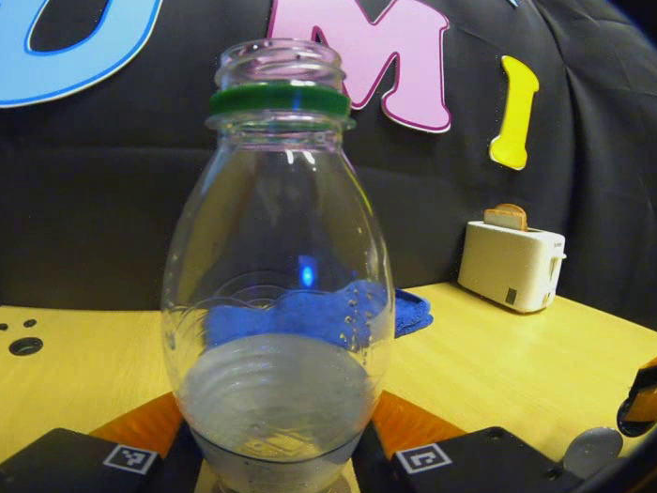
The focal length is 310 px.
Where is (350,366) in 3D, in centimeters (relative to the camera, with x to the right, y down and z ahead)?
(0.7, 3.8, 7.8)

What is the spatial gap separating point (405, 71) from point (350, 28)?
2.04 inches

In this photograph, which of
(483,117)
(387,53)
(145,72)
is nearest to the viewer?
(145,72)

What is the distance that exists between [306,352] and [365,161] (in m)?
0.153

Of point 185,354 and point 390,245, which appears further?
point 390,245

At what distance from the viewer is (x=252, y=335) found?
68 millimetres

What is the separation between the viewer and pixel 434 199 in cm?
23.0

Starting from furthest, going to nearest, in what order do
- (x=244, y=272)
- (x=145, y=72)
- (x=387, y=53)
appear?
(x=387, y=53)
(x=145, y=72)
(x=244, y=272)

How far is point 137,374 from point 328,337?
0.110 metres

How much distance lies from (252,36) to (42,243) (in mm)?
190

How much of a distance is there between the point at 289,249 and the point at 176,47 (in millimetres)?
148

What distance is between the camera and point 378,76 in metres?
0.166

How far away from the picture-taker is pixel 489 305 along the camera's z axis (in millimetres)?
241

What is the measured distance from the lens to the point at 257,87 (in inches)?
2.44

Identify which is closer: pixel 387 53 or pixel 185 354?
pixel 185 354

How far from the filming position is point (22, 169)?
96 millimetres

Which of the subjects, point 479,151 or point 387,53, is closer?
point 387,53

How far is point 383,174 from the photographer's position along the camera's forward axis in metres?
0.199

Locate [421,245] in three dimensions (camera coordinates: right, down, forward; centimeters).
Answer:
(7.9, -0.1, 24.5)

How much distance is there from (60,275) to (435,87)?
0.305 meters

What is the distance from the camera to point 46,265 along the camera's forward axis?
0.126 m

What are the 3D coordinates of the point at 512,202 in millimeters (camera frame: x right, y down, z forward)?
(212, -54, 292)

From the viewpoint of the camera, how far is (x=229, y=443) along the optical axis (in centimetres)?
7.1
